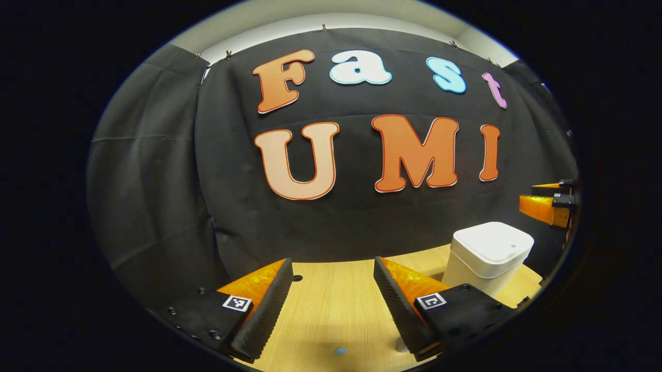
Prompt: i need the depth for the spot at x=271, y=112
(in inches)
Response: 22.2

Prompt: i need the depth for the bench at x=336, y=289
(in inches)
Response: 18.3

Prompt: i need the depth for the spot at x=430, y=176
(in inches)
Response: 21.2

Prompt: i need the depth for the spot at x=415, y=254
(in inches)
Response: 24.4

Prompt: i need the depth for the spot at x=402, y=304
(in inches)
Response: 2.7

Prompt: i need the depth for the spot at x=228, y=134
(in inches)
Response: 22.1

